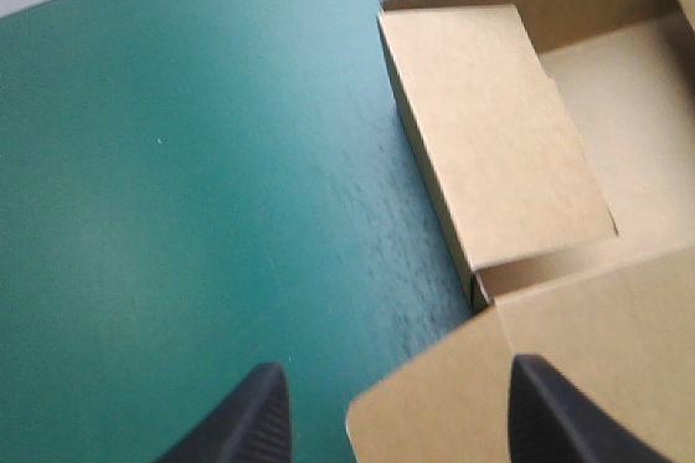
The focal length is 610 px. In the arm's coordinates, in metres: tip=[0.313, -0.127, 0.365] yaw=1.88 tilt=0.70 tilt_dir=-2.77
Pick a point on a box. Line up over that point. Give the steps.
Box: at (624, 142)
Where the gripper would land: (424, 442)
Gap right in the picture: about 0.154 m
Gap up in the picture: about 0.204 m
Picture right, in the arm's axes = (cos(yaw), sin(yaw)) = (cos(1.88), sin(1.88)) = (-0.304, 0.953)
Picture up, in the arm's axes = (-sin(yaw), cos(yaw)) = (-0.953, -0.304)
Move = gap right * picture right + gap up * picture up = 0.154 * (-0.304, 0.953) + 0.204 * (-0.953, -0.304) = (-0.241, 0.085) m
Goal = tip + move = (0.313, -0.127) + (-0.241, 0.085) = (0.072, -0.042) m
Length of the move = sqrt((-0.241)^2 + 0.085^2) = 0.256 m
Lined up before the move (within 0.02 m)? 0.256 >= 0.02, so no
